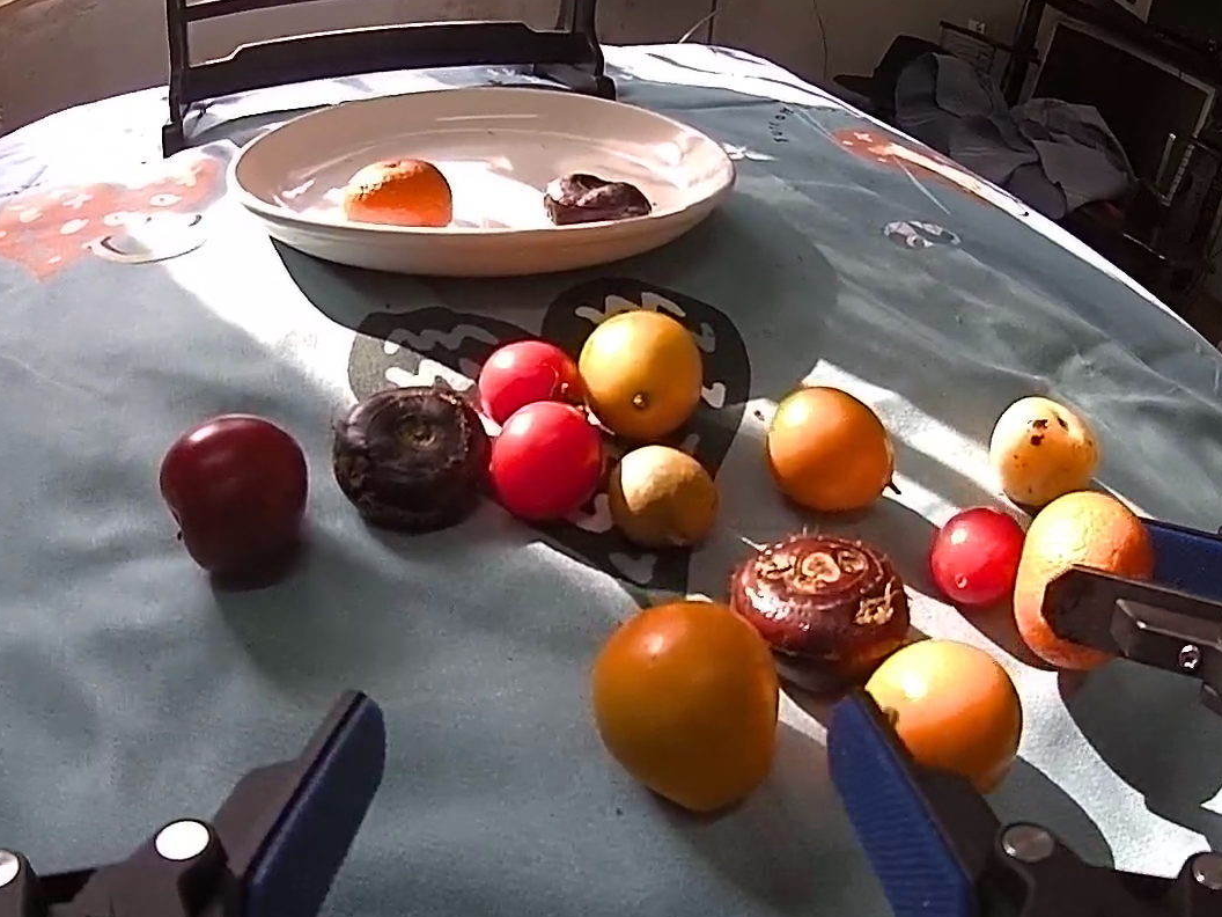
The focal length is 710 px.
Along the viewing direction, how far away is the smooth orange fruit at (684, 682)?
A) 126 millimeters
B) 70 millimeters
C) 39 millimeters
A)
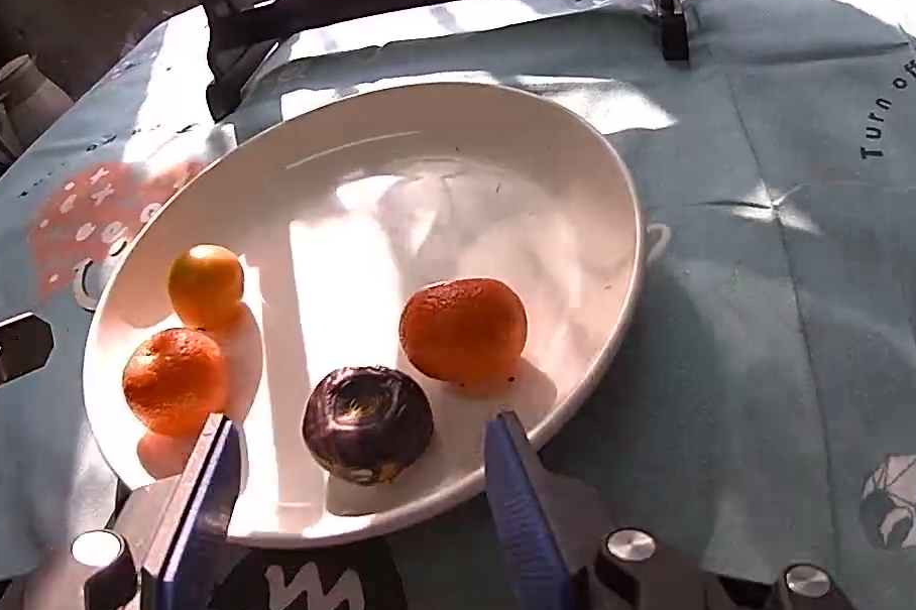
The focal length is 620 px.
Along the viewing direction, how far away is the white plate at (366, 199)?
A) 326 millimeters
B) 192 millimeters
A)
